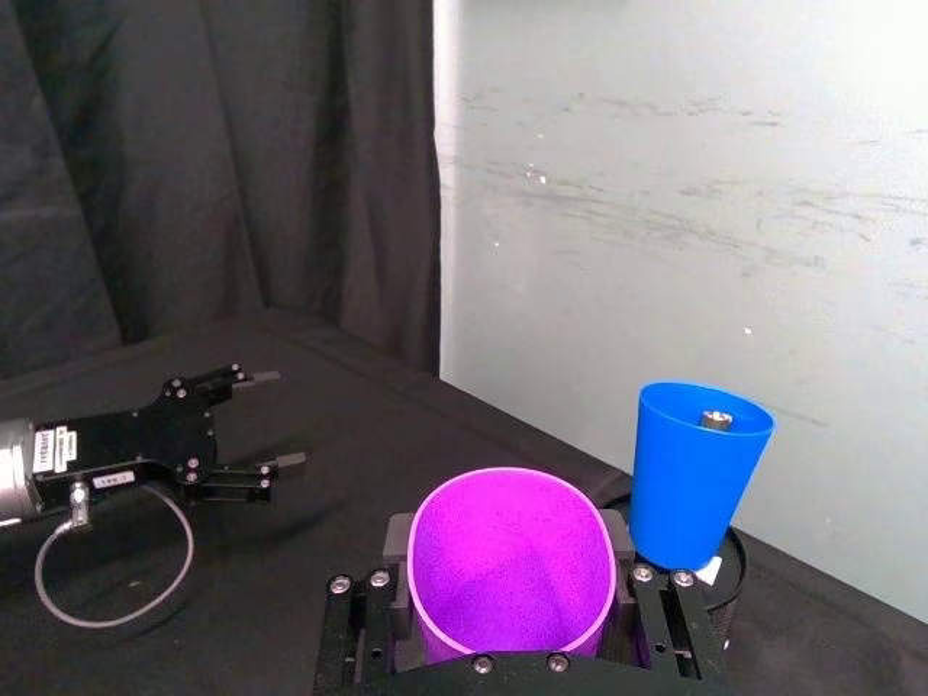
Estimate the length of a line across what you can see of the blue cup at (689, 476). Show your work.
True size: about 5.1 cm
Opposite edges: (635, 472), (747, 481)
Size in the image = sqrt((747 - 635)^2 + (481 - 472)^2) = 112 px
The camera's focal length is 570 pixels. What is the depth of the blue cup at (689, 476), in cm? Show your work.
Distance from the camera = focal length * true size / size in the image = 570 * 5.1 / 112 = 26.0 cm
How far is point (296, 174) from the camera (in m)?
0.81
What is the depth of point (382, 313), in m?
0.97
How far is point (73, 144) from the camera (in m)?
0.64
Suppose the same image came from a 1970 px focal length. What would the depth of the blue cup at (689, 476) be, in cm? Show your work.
Distance from the camera = focal length * true size / size in the image = 1970 * 5.1 / 112 = 89.7 cm
